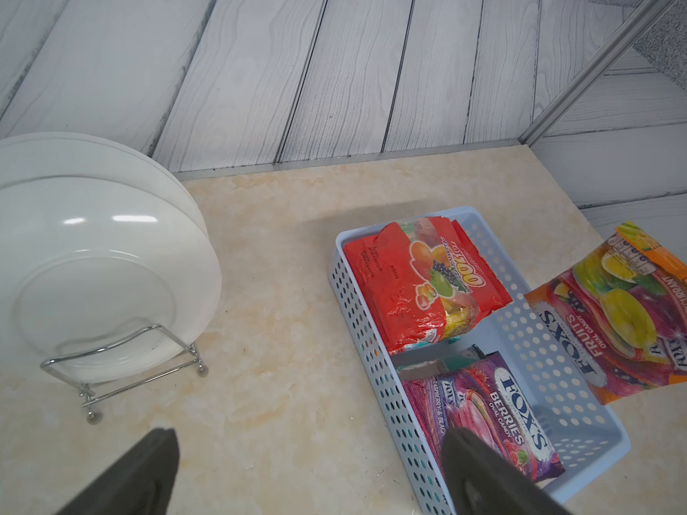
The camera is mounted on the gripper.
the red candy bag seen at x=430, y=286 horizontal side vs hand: right
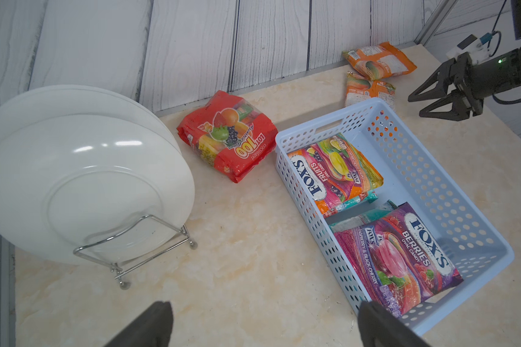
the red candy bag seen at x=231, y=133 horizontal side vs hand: left
